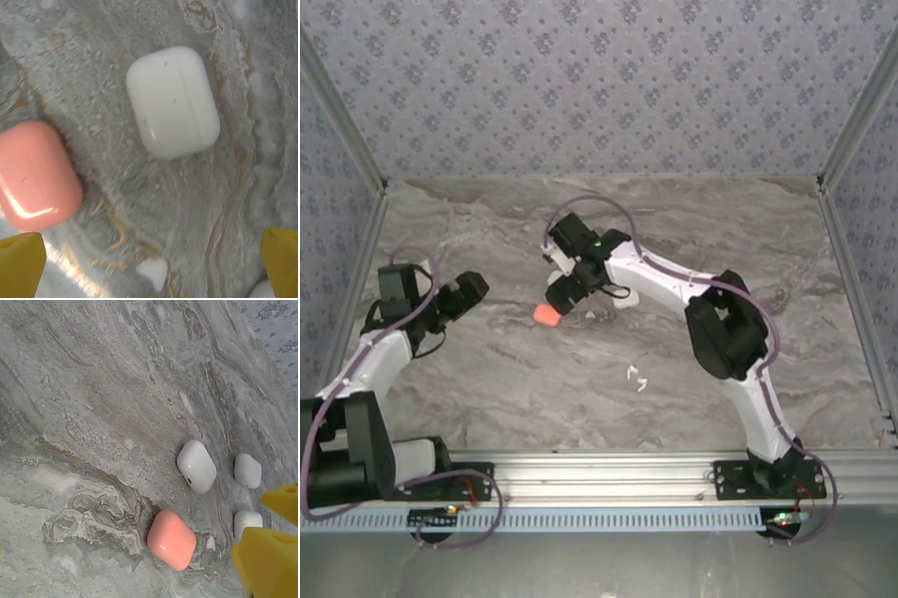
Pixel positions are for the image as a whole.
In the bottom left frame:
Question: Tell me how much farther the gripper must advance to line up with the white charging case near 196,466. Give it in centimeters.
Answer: 16.6 cm

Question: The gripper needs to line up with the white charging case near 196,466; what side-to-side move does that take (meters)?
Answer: right 0.085 m

